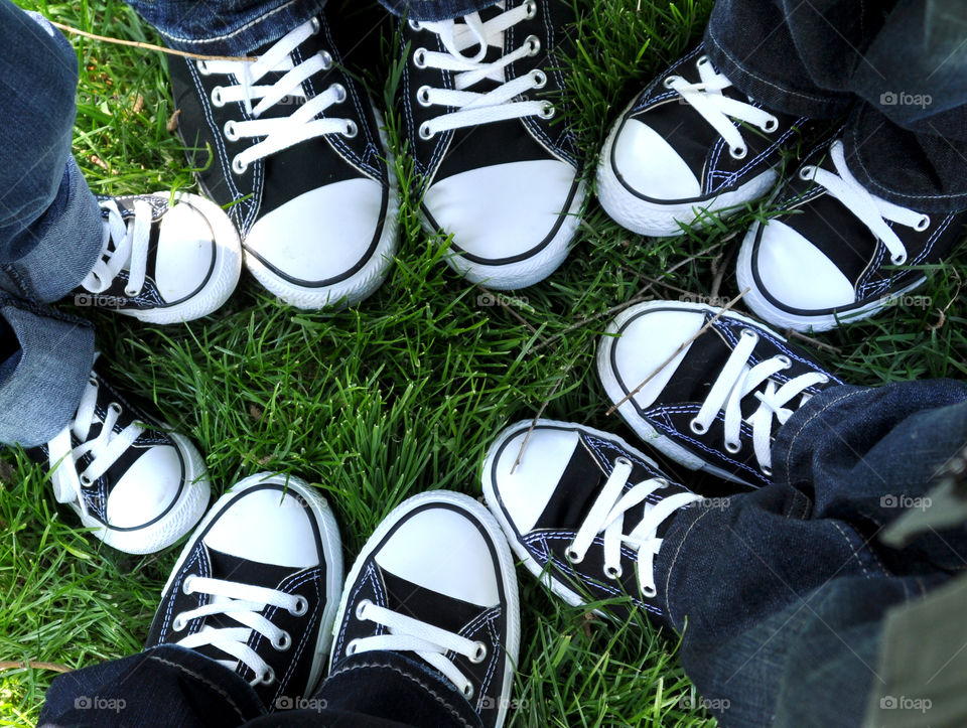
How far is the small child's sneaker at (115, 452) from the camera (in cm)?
64.6
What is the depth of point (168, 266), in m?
0.638
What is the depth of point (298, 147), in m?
0.626
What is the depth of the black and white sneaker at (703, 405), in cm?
64.3
